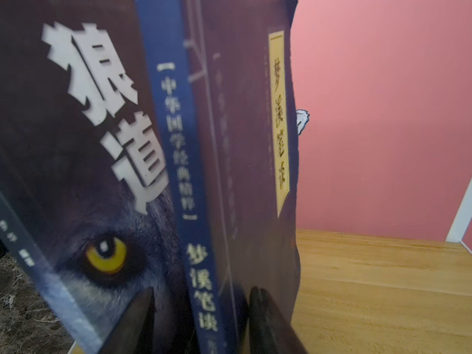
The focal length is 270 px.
remaining stroke from fingertips to the book at pixel <9, 62>: 0.04 metres.
left or right from the fingertips to the book at pixel <9, 62>: Left.
hand-cam up/down offset from the gripper's centerline to the book at pixel <9, 62>: Up: 0.07 metres.
